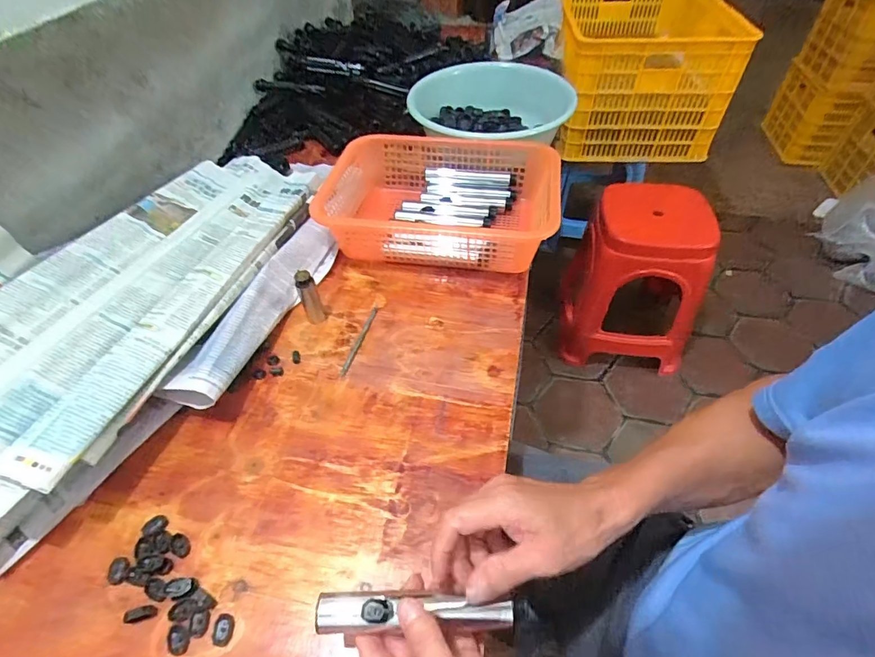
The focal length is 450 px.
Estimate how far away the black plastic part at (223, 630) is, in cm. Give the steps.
Edge pixels: (227, 613), (219, 647)
Actual size ≈ 2.8 cm
Apparent size = √((227 − 219)² + (647 − 613)²) = 35 px
Distance = focal length × actual size ÷ apparent size = 450 × 2.8 ÷ 35 = 36.0 cm
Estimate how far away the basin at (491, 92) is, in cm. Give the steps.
Edge pixels: (407, 94), (576, 107)
Actual size ≈ 32.1 cm
Apparent size = √((576 − 407)² + (107 − 94)²) = 169 px
Distance = focal length × actual size ÷ apparent size = 450 × 32.1 ÷ 169 = 85.5 cm
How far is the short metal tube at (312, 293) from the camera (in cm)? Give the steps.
Edge pixels: (299, 269), (319, 323)
Actual size ≈ 7.3 cm
Apparent size = √((319 − 299)² + (323 − 269)²) = 58 px
Distance = focal length × actual size ÷ apparent size = 450 × 7.3 ÷ 58 = 56.6 cm
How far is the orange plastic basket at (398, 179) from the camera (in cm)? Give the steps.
Edge pixels: (309, 203), (560, 215)
Actual size ≈ 38.3 cm
Apparent size = √((560 − 309)² + (215 − 203)²) = 251 px
Distance = focal length × actual size ÷ apparent size = 450 × 38.3 ÷ 251 = 68.7 cm
